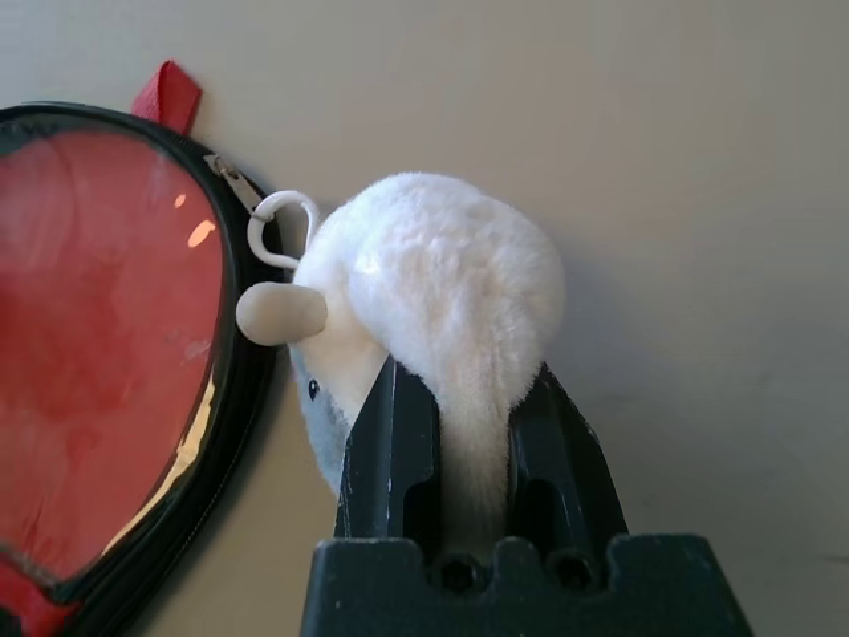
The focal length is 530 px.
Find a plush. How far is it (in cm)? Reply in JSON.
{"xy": [426, 272], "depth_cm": 10.6}
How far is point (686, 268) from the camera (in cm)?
16.2
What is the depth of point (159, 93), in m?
0.213
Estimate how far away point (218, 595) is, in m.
0.173
